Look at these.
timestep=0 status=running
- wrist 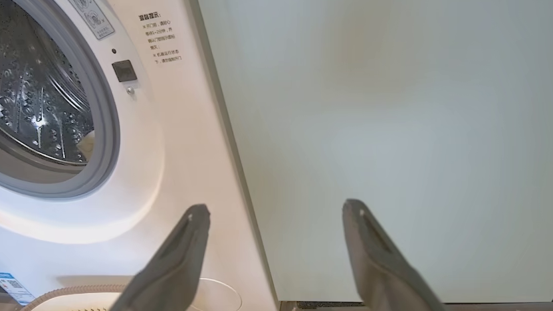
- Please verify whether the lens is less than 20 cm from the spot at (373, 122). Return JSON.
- {"result": false}
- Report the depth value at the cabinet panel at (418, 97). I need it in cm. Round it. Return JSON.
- {"result_cm": 32}
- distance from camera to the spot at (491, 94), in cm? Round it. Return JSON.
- {"result_cm": 31}
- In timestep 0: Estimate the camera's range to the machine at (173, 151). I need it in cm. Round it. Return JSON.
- {"result_cm": 39}
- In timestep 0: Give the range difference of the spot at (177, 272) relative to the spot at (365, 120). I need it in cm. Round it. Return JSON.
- {"result_cm": -26}
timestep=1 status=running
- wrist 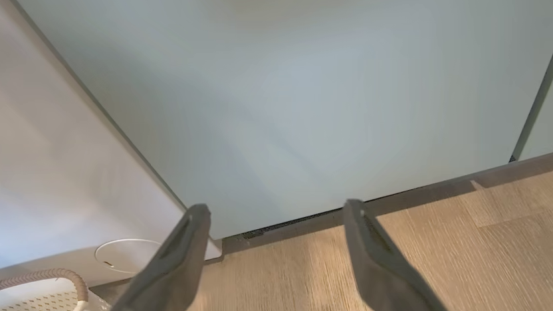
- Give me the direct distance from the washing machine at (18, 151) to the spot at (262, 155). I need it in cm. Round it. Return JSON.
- {"result_cm": 23}
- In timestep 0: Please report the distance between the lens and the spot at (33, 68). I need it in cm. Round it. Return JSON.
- {"result_cm": 54}
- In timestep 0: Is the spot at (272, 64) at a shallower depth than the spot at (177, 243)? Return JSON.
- {"result": false}
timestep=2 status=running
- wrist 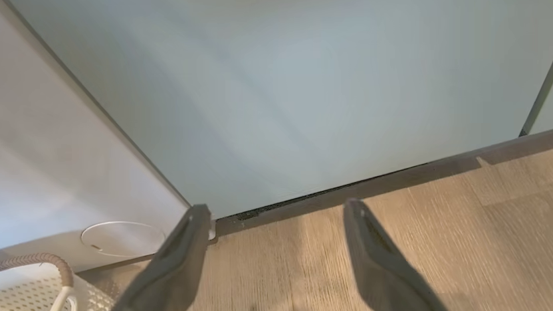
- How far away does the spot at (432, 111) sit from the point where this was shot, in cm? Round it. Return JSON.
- {"result_cm": 34}
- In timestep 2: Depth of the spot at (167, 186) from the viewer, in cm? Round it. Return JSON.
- {"result_cm": 37}
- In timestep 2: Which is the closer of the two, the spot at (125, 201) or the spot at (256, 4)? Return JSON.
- {"result": "spot at (256, 4)"}
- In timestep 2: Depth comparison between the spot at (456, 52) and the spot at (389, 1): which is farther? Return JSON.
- {"result": "spot at (456, 52)"}
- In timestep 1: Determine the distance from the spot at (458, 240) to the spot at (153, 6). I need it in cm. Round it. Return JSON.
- {"result_cm": 48}
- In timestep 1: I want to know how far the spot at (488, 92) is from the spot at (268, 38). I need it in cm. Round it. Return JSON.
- {"result_cm": 24}
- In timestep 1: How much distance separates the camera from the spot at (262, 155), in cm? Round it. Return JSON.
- {"result_cm": 35}
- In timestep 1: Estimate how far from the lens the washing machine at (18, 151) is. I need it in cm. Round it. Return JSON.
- {"result_cm": 30}
